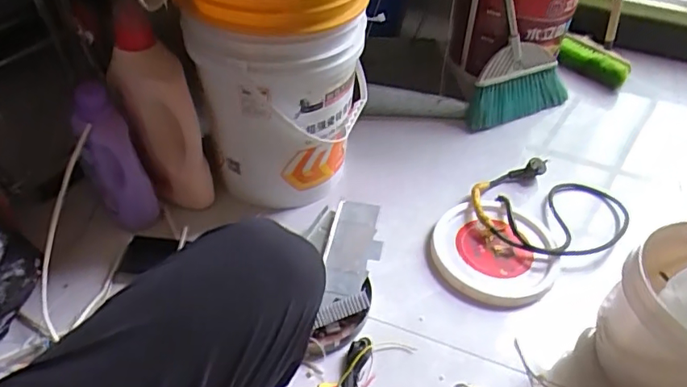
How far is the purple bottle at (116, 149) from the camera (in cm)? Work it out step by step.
Opposite edges: (79, 84), (139, 229)
Physical size ≈ 27.3 cm
Size in the image = √((139 - 79)² + (229 - 84)²) = 157 px
Focal length ≈ 550 px
Distance from the camera = focal length · physical size / size in the image = 550 · 27.3 / 157 = 95.6 cm
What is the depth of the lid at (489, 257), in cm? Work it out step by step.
Opposite edges: (431, 258), (559, 258)
Physical size ≈ 24.3 cm
Size in the image = 559 - 431 = 128 px
Distance from the camera = focal length · physical size / size in the image = 550 · 24.3 / 128 = 104.4 cm
